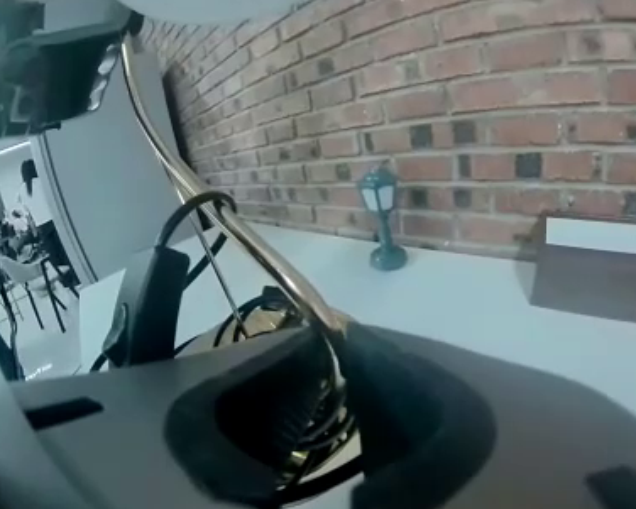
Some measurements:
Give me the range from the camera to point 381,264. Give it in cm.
About 47.8 cm.
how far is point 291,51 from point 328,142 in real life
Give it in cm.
23.7 cm
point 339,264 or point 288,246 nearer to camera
Pretty sure it's point 339,264.
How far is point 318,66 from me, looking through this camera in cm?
Point 318,66 sits about 45.0 cm away.
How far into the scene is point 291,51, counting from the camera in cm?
Somewhere near 46.9 cm.
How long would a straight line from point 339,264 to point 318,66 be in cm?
About 43.0 cm.
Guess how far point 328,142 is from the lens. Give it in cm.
That's 53.9 cm.
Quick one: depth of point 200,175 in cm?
106.7 cm.
